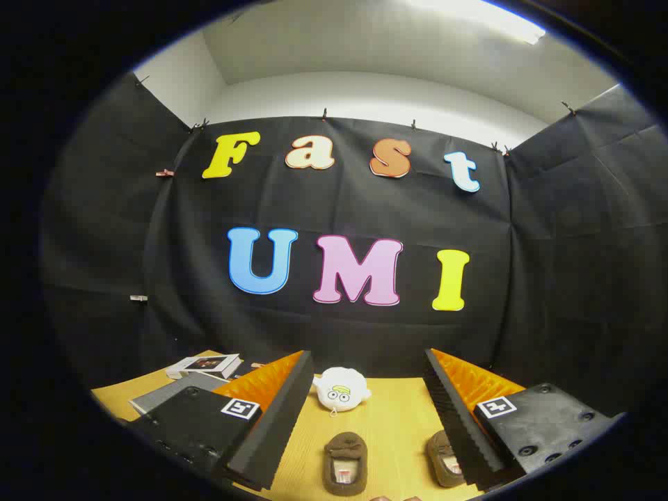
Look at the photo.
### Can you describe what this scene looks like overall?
A gripper with orange and black fingers reaches over a light wooden table holding a pair of brown slippers, a round white plush toy and some flat items at the left. Behind it hangs a black curtain decorated with colorful letters that spell "Fast UMI". The view is a wide, rounded fisheye image with a white wall and ceiling light above.

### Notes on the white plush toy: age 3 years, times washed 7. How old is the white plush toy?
3 years

### Find the distance between the white round plush toy at pixel x=341, y=390 and the camera. Report lengths in cm. Leave out the unit.
52.8

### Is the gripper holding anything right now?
No, its fingers are open and nothing is held between them.

